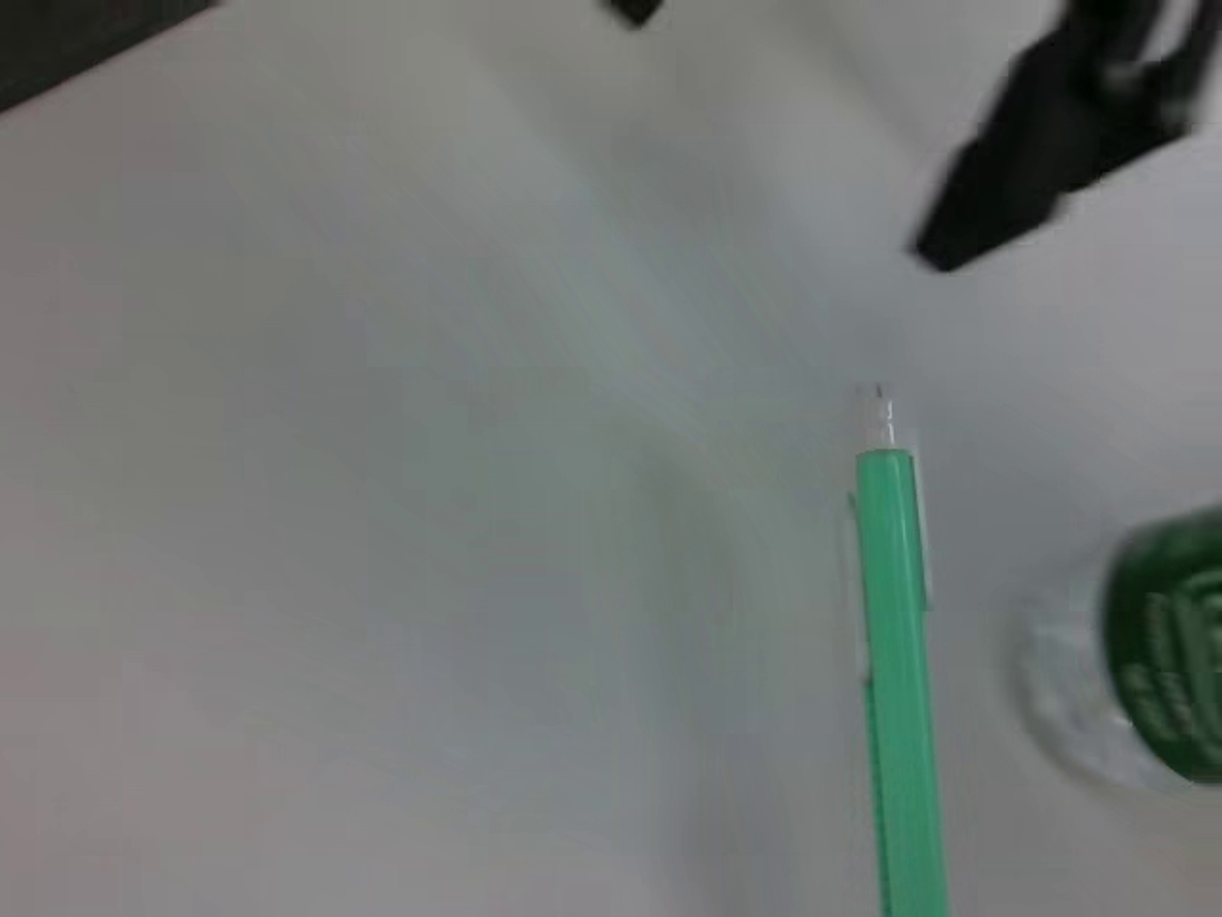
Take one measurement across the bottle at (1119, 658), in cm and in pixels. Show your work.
Real span: about 5.3 cm
Opposite edges: (1119, 539), (1119, 784)
Span in the image = 784 - 539 = 245 px
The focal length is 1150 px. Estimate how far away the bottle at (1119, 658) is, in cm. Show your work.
Depth = focal length * real span / span in the image = 1150 * 5.3 / 245 = 24.9 cm
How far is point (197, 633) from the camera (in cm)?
19.6
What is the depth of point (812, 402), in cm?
26.6
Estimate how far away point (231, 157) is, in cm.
22.2
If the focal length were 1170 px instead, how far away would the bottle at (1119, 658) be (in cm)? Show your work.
Depth = focal length * real span / span in the image = 1170 * 5.3 / 245 = 25.3 cm
